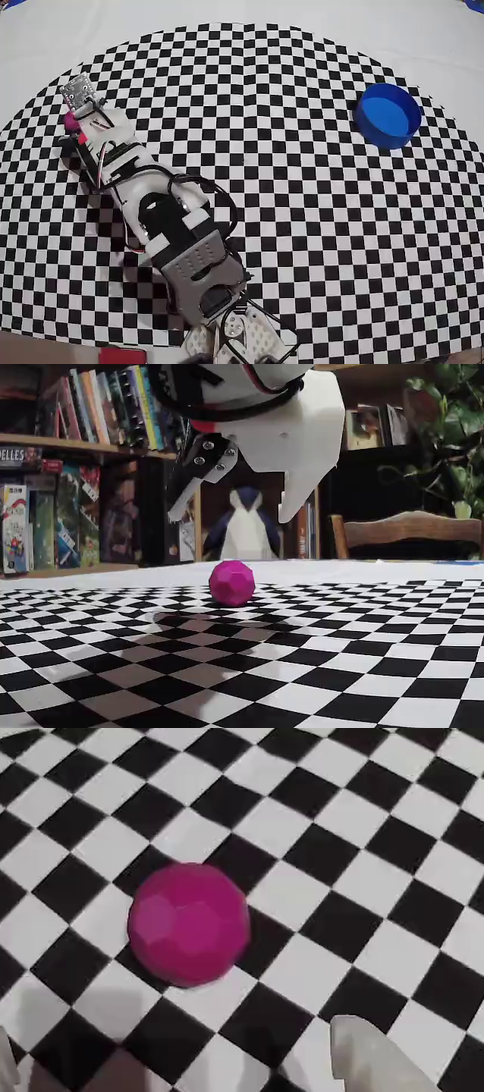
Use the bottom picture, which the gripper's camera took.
Which of the pink ball at (189, 923) and the spot at (140, 874) is the camera farther from?
Answer:
spot at (140, 874)
Distance of the spot at (212, 811) from camera < 4 in? Write 1 for yes and 0 for no.
Answer:
0
Please give distance of the pink ball at (189, 923) from the spot at (212, 811). Measure in inches.
Answer:
3
Checking: how far is the spot at (343, 978) from my camera right now? Measure in inches.
Answer:
7
camera to the spot at (273, 955) distance pls
Measure in inches.
Answer:
7
The spot at (399, 748) or the spot at (95, 981): which one is farther away from the camera?
Answer:
spot at (399, 748)
Let me know the depth of the spot at (69, 852). Measure in inches.
Answer:
8
